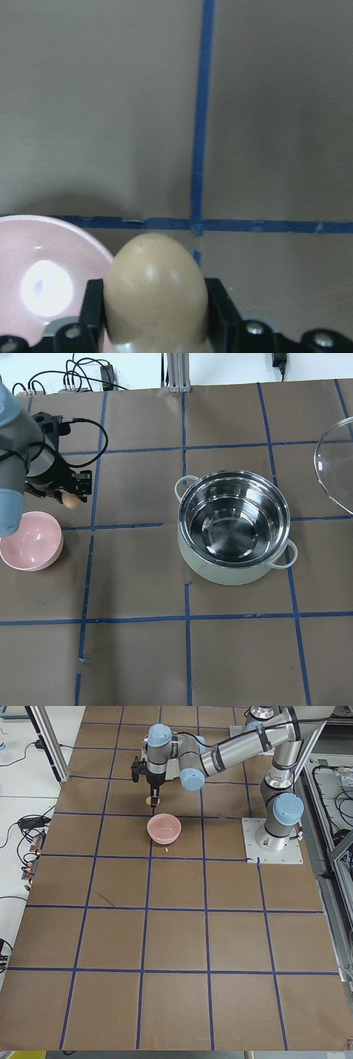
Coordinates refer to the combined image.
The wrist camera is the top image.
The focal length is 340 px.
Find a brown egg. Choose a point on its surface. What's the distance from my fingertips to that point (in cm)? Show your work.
Where the fingertips would meet: at (152, 299), depth ≈ 16.0 cm
Brown egg: at (155, 287), depth ≈ 13.1 cm
Forward = object depth - fingertip depth = 13.1 - 16.0 = -2.9 cm
Right of the fingertips ≈ -0.1 cm
Down from the fingertips ≈ -1.6 cm
Straight-line distance = √(forward² + right² + down²) = √((-2.9)² + (-0.1)² + (-1.6)²) = 3.3 cm
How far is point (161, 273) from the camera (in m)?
0.134
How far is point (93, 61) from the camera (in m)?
0.296
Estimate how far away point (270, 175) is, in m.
0.301
